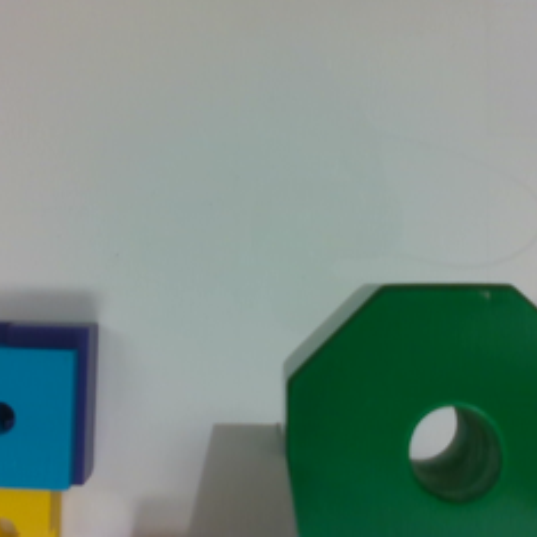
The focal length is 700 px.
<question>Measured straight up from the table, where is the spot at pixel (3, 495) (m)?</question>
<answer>0.018</answer>
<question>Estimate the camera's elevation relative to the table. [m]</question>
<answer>0.365</answer>
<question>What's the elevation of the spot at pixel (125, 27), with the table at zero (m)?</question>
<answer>0.000</answer>
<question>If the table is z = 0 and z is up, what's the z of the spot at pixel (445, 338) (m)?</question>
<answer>0.258</answer>
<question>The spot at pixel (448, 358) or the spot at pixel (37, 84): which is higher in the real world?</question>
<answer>spot at pixel (448, 358)</answer>
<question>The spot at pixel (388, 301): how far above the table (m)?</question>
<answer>0.258</answer>
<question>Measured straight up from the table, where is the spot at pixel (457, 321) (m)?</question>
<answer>0.258</answer>
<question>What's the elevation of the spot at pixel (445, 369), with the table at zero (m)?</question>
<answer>0.258</answer>
